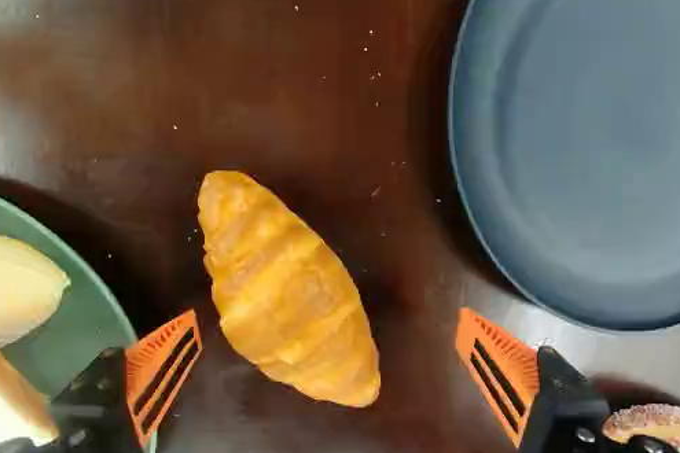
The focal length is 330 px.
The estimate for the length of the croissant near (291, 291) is 12.0 cm.
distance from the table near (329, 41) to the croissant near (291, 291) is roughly 13.1 cm
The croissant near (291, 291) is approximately 6.4 cm in width.
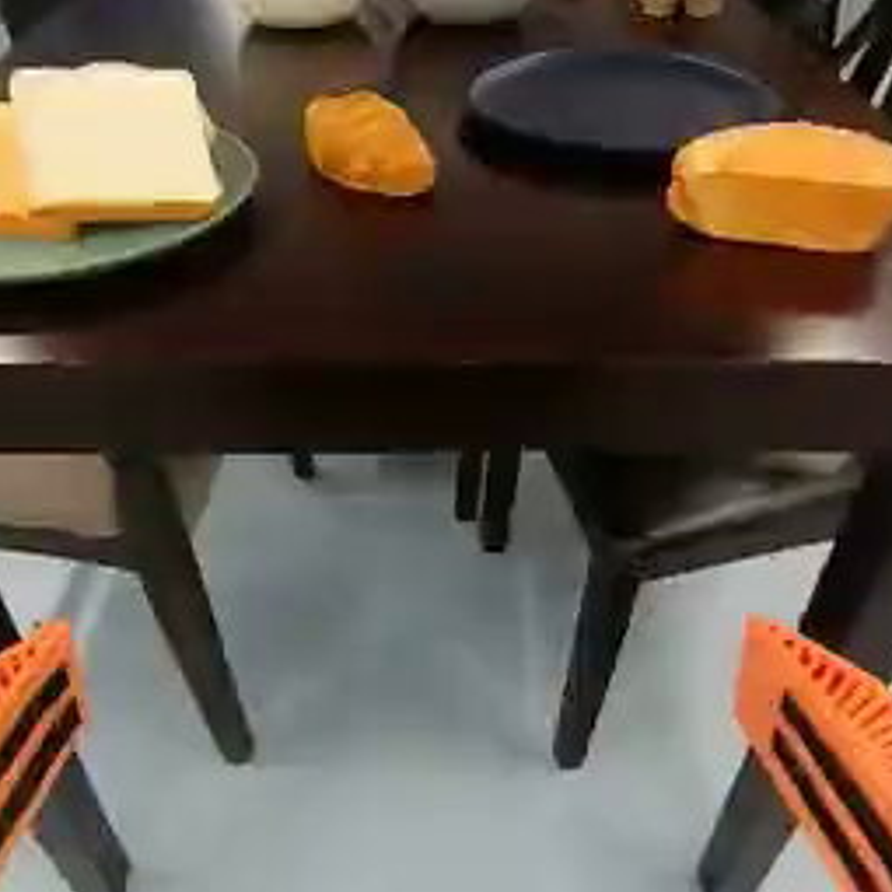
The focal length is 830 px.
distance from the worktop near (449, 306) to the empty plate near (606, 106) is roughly 34.2 cm
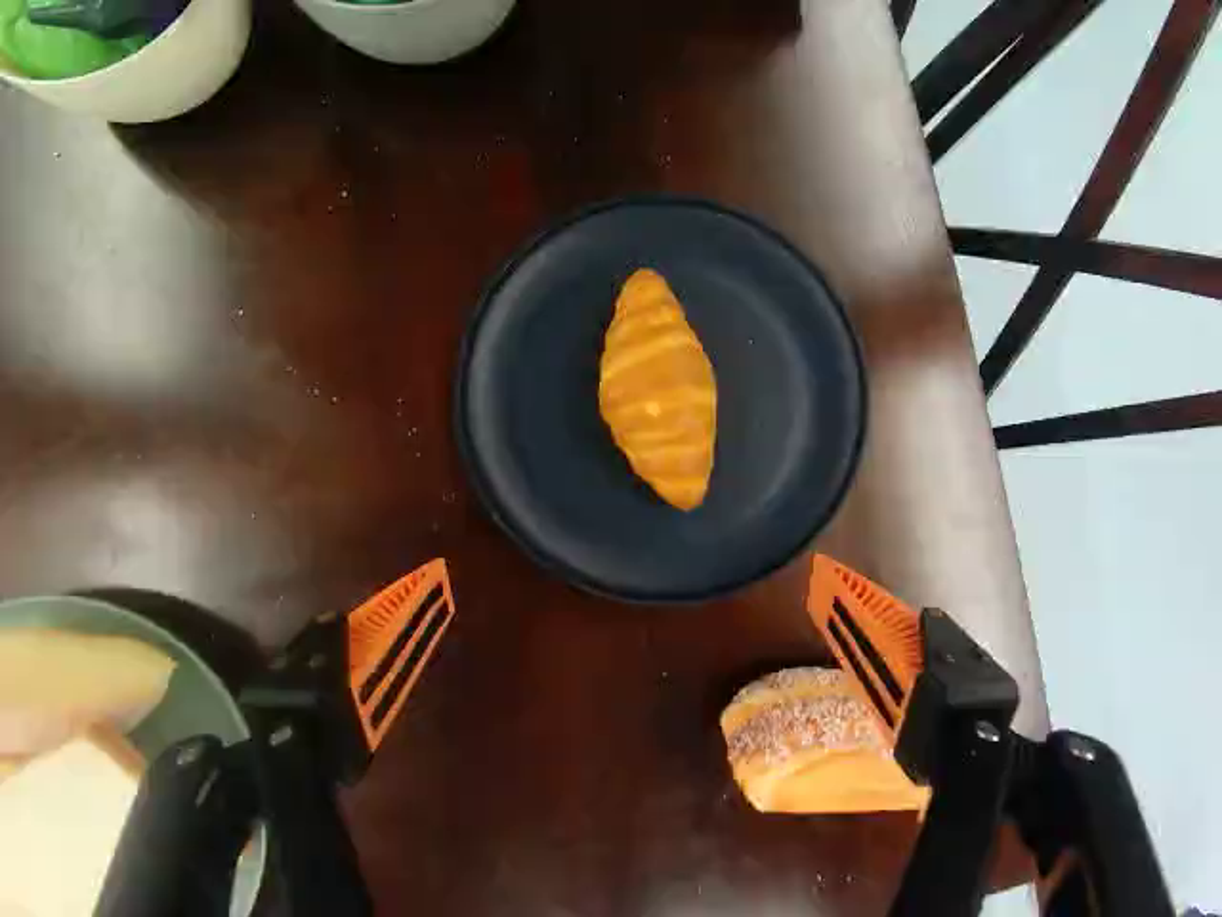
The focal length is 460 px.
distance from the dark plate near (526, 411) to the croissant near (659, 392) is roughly 9.1 cm
